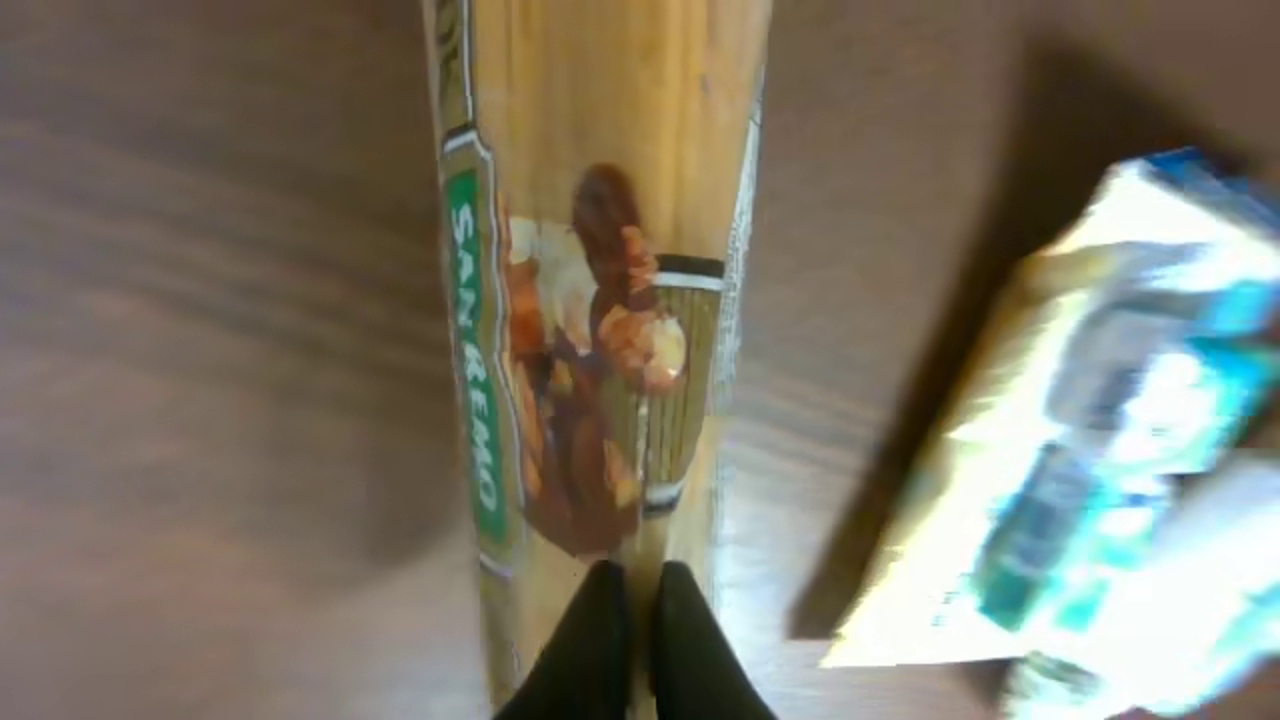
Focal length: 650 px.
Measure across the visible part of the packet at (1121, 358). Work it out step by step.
Physical size ≈ 20.3 cm
Edge pixels: (949, 660), (1223, 181)
Size in pixels = √((1223 − 949)² + (660 − 181)²) = 552 px
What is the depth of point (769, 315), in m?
0.217
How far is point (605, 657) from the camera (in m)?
0.067
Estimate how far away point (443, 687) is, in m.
0.224
